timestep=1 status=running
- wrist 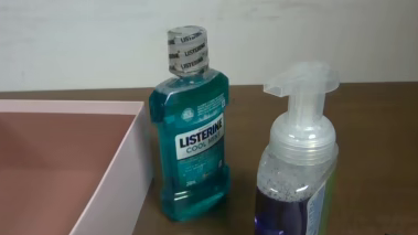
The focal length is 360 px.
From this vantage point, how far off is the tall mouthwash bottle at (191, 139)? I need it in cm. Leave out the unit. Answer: 30.4
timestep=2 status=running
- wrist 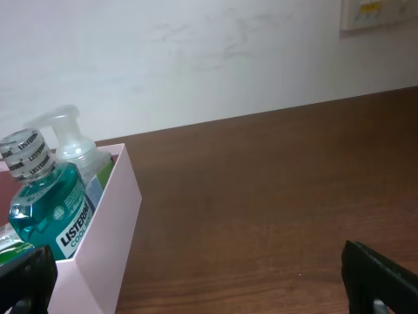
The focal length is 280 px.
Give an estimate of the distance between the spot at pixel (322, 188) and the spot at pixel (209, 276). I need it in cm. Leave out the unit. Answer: 19.8
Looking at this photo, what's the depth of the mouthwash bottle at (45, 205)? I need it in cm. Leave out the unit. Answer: 21.0
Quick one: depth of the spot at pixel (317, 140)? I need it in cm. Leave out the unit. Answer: 49.5
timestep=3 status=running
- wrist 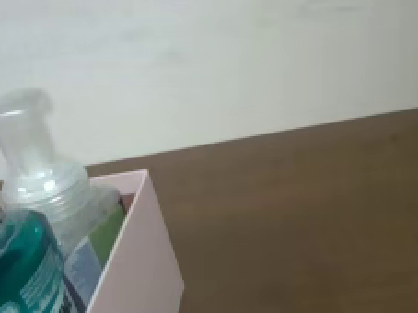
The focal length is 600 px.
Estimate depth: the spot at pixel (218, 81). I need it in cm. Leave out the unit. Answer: 61.8
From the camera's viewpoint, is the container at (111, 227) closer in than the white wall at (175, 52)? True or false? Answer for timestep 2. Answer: true
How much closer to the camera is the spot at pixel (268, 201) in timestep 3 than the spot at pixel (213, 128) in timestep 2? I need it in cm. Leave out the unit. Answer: 9.3
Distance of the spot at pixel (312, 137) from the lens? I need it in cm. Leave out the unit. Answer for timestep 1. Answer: 22.6
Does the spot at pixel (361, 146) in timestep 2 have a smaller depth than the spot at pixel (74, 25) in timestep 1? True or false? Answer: true
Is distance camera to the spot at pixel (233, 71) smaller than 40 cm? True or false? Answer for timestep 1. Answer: false
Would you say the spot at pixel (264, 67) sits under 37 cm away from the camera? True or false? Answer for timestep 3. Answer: false
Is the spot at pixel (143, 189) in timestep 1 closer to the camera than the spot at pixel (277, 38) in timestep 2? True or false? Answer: true
